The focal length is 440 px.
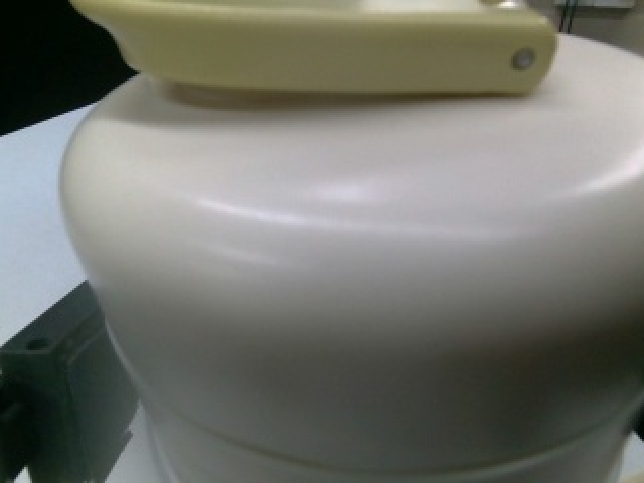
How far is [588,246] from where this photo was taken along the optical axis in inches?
1.71

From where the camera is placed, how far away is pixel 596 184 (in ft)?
0.154

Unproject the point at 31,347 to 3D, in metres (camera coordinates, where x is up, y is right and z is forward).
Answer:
(-0.015, -0.040, 0.061)

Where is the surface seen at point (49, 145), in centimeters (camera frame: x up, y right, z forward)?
(7.3, -20.8, 33.3)

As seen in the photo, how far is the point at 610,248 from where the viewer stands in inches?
1.72

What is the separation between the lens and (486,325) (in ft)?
0.139

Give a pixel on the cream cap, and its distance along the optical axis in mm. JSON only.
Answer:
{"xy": [405, 262], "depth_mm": 43}

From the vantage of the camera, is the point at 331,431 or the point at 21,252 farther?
the point at 21,252

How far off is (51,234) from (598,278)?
260mm

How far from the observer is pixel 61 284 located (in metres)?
0.202

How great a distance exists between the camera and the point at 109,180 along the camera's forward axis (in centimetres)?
5.3

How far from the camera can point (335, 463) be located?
54mm

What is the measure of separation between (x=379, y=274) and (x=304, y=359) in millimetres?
12

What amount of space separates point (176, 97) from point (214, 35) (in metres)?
0.014

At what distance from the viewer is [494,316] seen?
0.042 meters

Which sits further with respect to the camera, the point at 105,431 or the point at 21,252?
the point at 21,252
